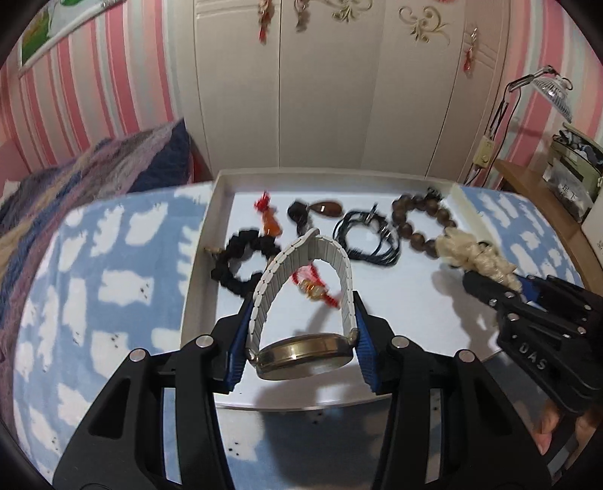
Camera-wise, the brass wristwatch near column 305, row 354 or the black scrunchie near column 241, row 259, which is closer?
brass wristwatch
Camera-wise, the white tray near column 222, row 181 or the point at column 437, row 114, which is closer?
white tray near column 222, row 181
Camera-wise, the orange pendant near column 271, row 225 or the point at column 187, row 414, which is closer?
point at column 187, row 414
Camera-wise, the point at column 337, row 179 or the point at column 267, row 287, which is closer?
point at column 267, row 287
Camera-wise, the point at column 300, row 239 or the point at column 128, row 283, which is closer?
point at column 300, row 239
Please compute the straight-line distance between the brass wristwatch near column 305, row 354 and the white tray near column 222, row 181. Give it in inches. Leave out the unit.
9.0
Checking: how far is the black scrunchie near column 241, row 259 from the point at column 128, row 283 (inches)? Leave out the unit.
4.9
